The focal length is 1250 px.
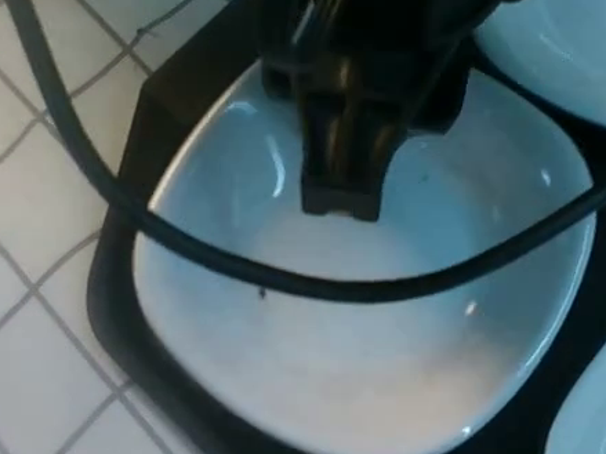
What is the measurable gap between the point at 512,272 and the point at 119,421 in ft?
0.43

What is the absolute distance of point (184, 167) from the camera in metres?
0.39

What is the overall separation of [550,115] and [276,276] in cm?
10.8

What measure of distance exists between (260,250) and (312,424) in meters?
0.06

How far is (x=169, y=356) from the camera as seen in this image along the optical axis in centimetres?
39.5

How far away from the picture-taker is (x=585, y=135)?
40.2 centimetres

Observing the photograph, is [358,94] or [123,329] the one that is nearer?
[358,94]

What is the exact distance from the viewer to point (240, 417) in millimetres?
388

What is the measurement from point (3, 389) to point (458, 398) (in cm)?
14.8

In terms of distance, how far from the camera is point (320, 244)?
0.40 meters

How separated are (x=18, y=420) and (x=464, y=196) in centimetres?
15.9

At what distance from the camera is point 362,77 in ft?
0.99

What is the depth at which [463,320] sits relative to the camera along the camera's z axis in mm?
386

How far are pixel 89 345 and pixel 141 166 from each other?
6.1 centimetres

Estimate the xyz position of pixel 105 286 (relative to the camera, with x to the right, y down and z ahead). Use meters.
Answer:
(-0.063, 0.019, 0.402)

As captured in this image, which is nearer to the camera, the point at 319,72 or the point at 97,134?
the point at 319,72

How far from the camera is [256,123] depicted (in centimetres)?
39.5

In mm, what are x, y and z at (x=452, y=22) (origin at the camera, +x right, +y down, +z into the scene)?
(35, -48, 292)

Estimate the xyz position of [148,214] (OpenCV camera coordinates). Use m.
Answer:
(-0.045, -0.004, 0.364)

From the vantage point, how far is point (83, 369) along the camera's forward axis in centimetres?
40.6

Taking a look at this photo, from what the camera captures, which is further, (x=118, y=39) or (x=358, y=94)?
(x=118, y=39)
